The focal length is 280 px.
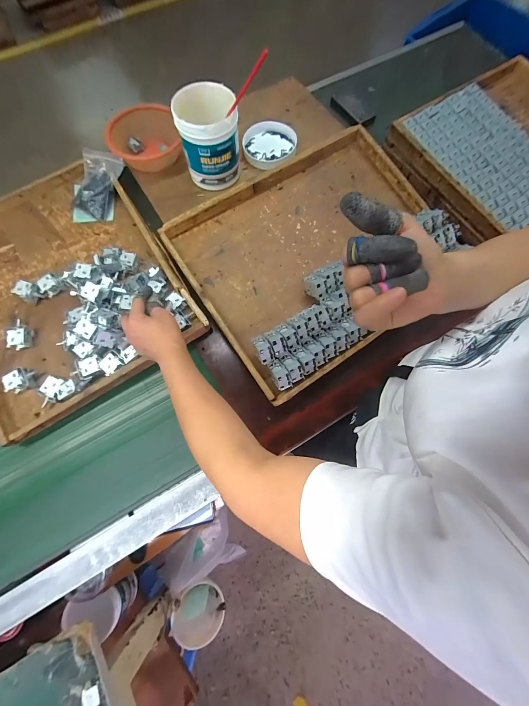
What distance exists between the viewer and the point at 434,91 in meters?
0.835

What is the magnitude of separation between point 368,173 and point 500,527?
692mm

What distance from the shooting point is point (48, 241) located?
591 mm

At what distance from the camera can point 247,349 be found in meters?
0.530

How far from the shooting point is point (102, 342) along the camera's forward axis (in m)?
0.508

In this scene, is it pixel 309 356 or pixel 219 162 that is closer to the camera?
pixel 309 356

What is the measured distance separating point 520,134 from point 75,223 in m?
0.967

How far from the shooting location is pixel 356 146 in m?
0.626

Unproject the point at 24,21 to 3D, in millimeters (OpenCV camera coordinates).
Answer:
(-1408, -1947, 1657)

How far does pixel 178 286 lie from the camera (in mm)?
548

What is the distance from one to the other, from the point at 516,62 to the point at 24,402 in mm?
1255

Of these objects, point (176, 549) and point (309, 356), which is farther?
point (176, 549)

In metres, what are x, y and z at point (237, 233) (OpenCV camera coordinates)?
(-0.054, -0.242, 0.572)

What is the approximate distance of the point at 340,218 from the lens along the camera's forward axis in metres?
0.585

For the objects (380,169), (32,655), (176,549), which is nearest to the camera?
(32,655)

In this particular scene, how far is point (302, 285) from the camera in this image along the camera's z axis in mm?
561

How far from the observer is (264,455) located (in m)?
0.301

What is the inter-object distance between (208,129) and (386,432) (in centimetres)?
59.0

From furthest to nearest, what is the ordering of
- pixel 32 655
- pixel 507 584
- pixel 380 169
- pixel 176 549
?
1. pixel 176 549
2. pixel 380 169
3. pixel 32 655
4. pixel 507 584

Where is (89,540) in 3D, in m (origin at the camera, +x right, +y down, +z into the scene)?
(-0.282, 0.302, 0.453)

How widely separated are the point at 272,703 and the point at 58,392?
3.944ft

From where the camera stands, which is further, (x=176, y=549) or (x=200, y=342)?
(x=176, y=549)

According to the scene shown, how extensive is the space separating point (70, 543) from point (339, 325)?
0.576 m
